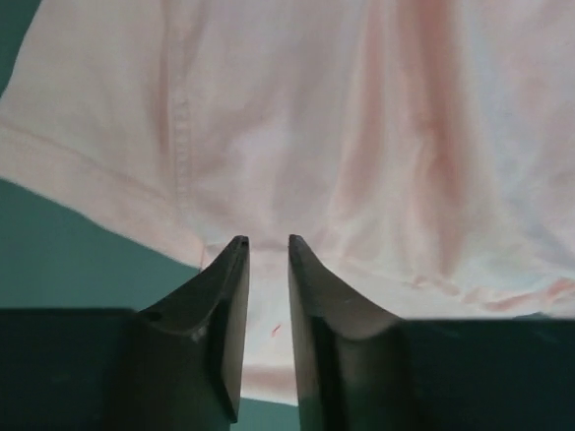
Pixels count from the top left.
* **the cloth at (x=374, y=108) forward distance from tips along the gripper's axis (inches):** 3.5
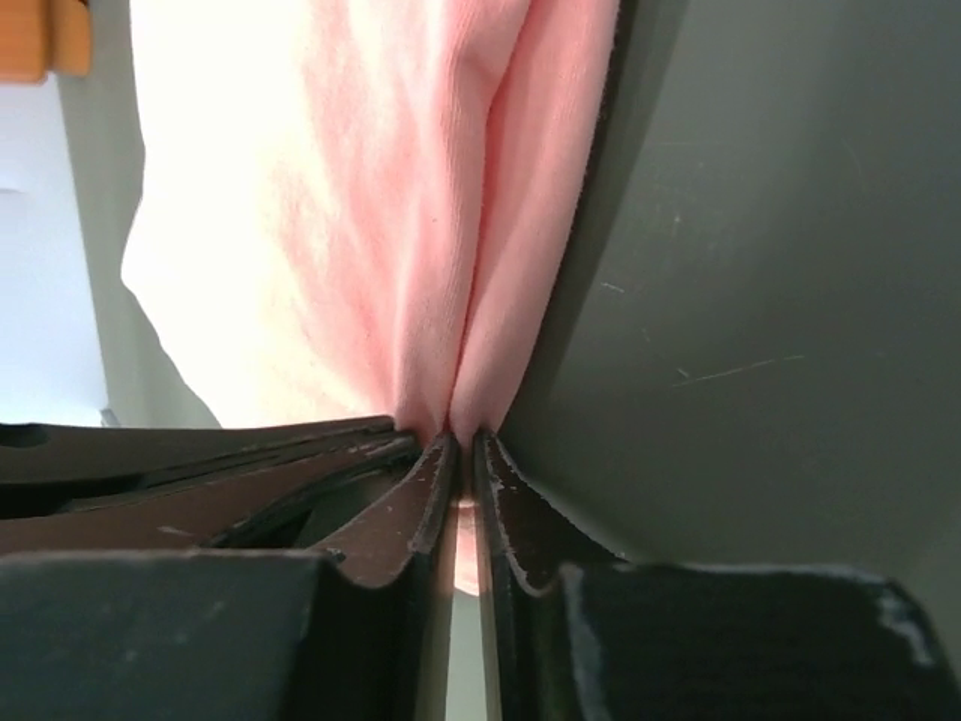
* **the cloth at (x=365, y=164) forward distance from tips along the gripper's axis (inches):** 1.8
